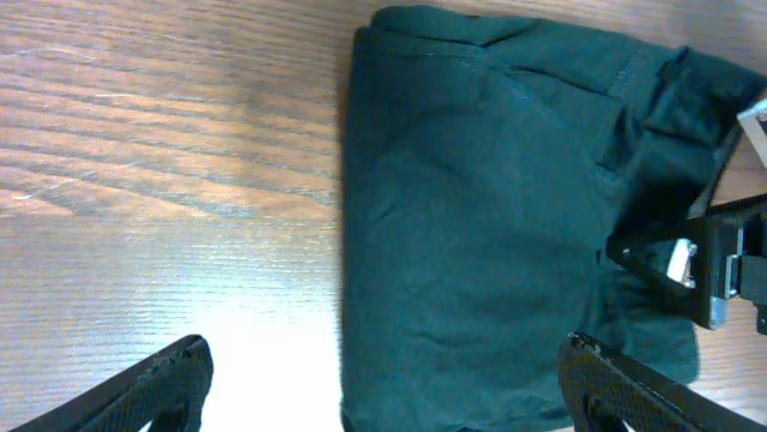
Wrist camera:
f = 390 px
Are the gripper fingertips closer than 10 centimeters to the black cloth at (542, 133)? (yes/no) no
